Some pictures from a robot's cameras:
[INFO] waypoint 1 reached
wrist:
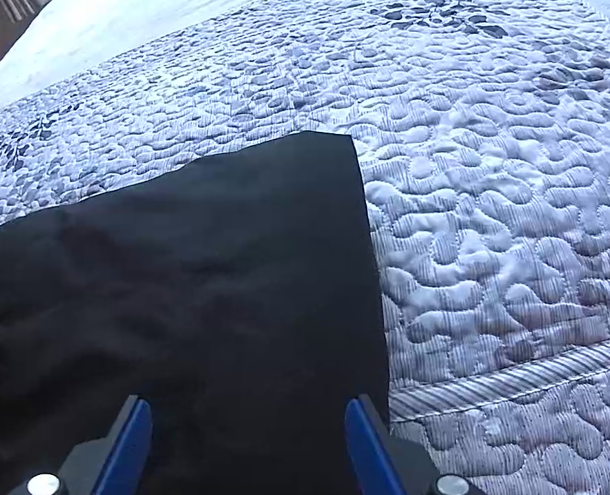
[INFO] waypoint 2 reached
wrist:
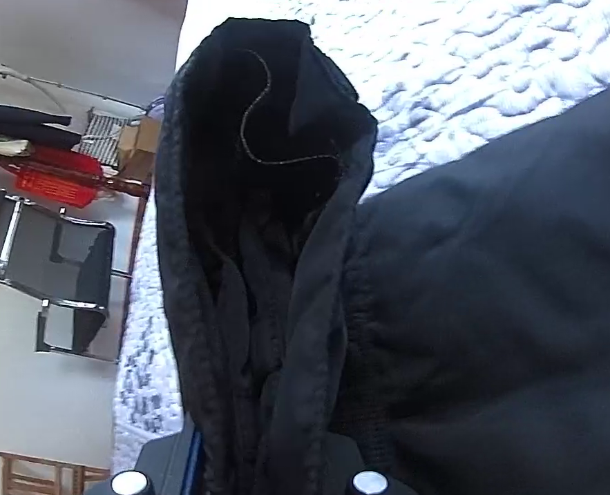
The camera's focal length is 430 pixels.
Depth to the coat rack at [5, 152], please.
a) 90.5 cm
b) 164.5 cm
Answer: b) 164.5 cm
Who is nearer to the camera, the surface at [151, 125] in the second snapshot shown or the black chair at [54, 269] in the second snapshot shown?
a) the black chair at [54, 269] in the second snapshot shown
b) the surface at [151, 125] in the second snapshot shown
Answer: a) the black chair at [54, 269] in the second snapshot shown
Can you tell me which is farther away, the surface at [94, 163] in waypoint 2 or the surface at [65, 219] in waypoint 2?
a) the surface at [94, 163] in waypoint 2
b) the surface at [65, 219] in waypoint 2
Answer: a) the surface at [94, 163] in waypoint 2
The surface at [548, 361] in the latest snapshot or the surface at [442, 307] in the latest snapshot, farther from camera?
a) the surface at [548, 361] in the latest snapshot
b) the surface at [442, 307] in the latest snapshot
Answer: b) the surface at [442, 307] in the latest snapshot
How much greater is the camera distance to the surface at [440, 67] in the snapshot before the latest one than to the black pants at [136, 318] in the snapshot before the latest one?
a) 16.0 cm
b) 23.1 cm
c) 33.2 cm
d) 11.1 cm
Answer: a) 16.0 cm
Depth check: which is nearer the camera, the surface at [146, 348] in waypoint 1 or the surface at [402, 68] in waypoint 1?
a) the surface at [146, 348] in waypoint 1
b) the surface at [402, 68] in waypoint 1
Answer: a) the surface at [146, 348] in waypoint 1
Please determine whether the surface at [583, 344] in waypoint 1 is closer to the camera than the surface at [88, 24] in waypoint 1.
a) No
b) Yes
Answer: b) Yes
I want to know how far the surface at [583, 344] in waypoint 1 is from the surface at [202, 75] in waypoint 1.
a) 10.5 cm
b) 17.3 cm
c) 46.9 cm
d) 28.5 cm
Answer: c) 46.9 cm
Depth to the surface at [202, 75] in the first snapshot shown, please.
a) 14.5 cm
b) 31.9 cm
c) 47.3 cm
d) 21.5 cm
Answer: c) 47.3 cm
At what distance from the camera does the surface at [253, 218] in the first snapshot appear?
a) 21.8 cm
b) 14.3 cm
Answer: a) 21.8 cm
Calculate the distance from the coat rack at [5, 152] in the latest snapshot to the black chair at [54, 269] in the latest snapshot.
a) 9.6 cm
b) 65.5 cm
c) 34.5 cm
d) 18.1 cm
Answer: b) 65.5 cm
